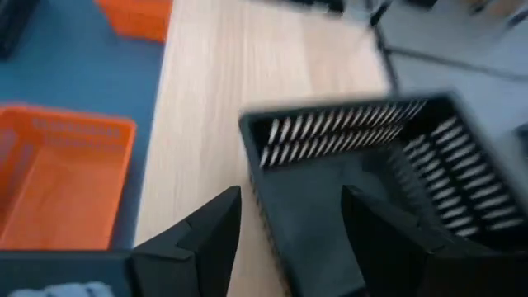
Horizontally, the basket at x=400, y=148 is offset from the gripper to the right.
In the gripper's forward direction, the gap from the tips to the basket at x=400, y=148 measures 100mm.
